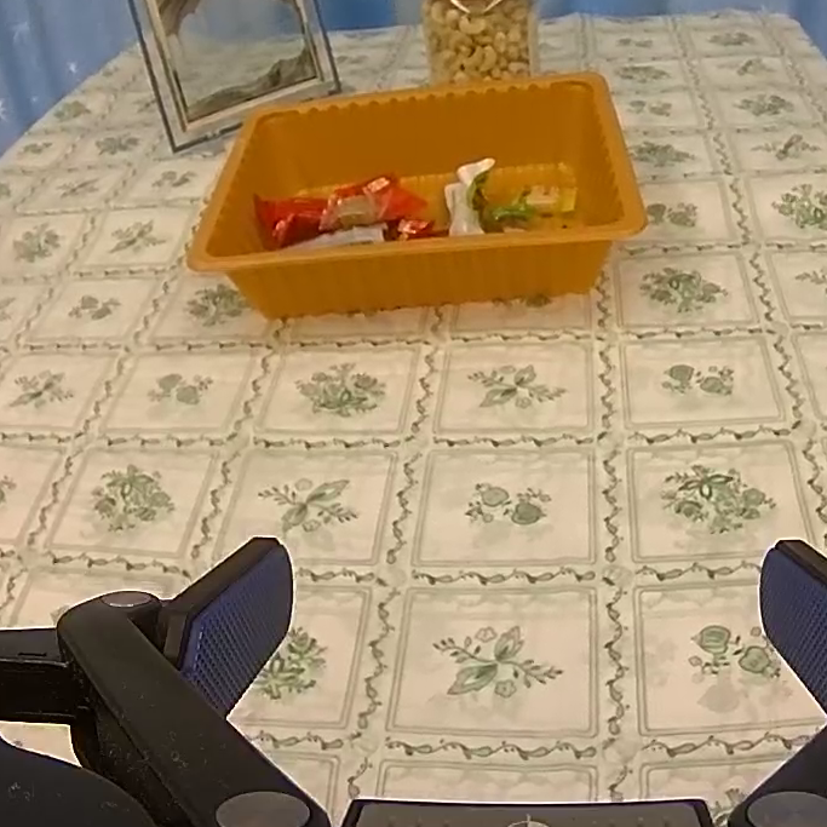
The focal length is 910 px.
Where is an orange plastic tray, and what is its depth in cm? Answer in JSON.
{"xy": [545, 130], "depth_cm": 67.1}
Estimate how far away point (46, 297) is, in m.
0.605
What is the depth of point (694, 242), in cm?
60.2
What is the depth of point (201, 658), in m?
0.091
